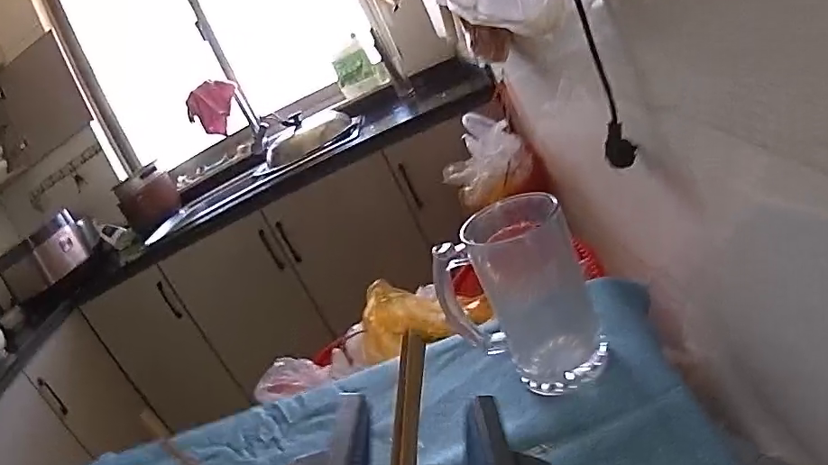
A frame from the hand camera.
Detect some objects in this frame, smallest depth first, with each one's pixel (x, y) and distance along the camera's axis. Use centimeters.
1. clear glass mug: [519, 247], 39.4 cm
2. yellow plastic bag: [390, 312], 88.5 cm
3. white plastic bag: [349, 357], 94.7 cm
4. white plastic bag: [285, 378], 97.9 cm
5. white plastic bag: [499, 160], 118.9 cm
6. red cloth: [209, 104], 168.2 cm

